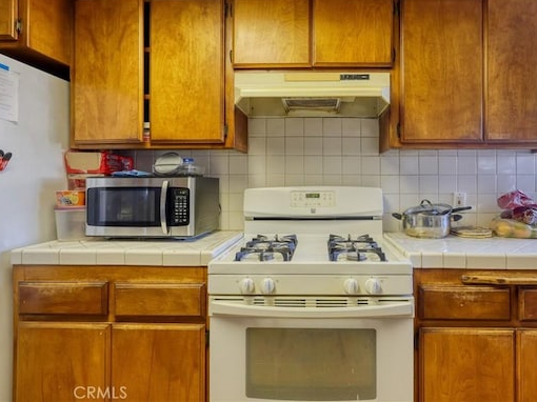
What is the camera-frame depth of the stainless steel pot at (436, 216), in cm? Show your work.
Edges: (391, 216), (471, 207)
Actual size across the view: about 40.0 cm
Apparent size = sqrt((471 - 391)^2 + (216 - 207)^2) = 81 px
Focal length: about 360 px
Distance from the camera = focal length * actual size / apparent size = 360 * 40.0 / 81 = 177.8 cm
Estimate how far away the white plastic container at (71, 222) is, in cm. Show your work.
Edges: (70, 207), (70, 240)
Actual size across the view: about 15.5 cm
Apparent size = 240 - 207 = 33 px
Distance from the camera = focal length * actual size / apparent size = 360 * 15.5 / 33 = 169.1 cm
